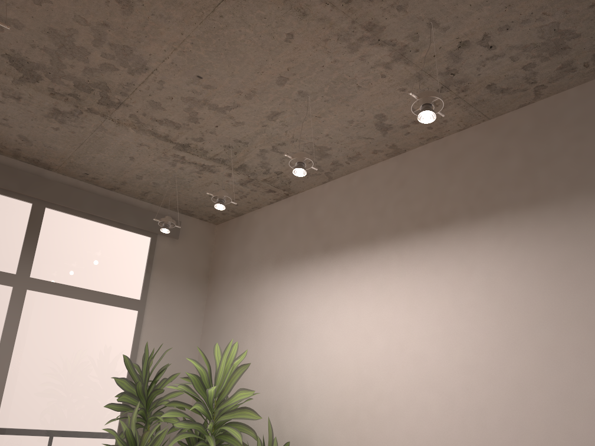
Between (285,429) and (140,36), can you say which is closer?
(140,36)

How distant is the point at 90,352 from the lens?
13.9ft

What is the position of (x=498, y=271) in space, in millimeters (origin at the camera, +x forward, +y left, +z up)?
(2675, -1036, -248)

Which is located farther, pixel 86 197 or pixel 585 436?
pixel 86 197

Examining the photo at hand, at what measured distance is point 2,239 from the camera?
402 centimetres

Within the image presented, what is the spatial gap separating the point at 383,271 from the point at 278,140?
1.10 metres

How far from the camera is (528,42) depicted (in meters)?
2.41

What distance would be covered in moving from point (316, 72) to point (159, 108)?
1.06 m

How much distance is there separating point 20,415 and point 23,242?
1337 mm

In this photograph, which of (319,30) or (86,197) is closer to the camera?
(319,30)

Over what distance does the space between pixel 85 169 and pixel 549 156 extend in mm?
3381

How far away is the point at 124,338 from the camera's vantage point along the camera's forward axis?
14.6ft

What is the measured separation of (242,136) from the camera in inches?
137

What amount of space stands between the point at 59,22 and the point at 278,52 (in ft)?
3.48

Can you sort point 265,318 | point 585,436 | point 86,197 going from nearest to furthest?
point 585,436 → point 265,318 → point 86,197

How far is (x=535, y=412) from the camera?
2.31 meters

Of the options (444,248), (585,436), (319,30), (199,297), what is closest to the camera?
(585,436)

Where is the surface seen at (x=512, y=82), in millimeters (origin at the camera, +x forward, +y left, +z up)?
(2683, -1071, 696)

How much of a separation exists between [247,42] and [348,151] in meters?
1.16

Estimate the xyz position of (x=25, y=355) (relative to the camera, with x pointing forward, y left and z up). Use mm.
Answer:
(3927, 2104, -1019)

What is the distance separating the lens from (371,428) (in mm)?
2996

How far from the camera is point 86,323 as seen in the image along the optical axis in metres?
4.27

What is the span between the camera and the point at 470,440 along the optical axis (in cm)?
250
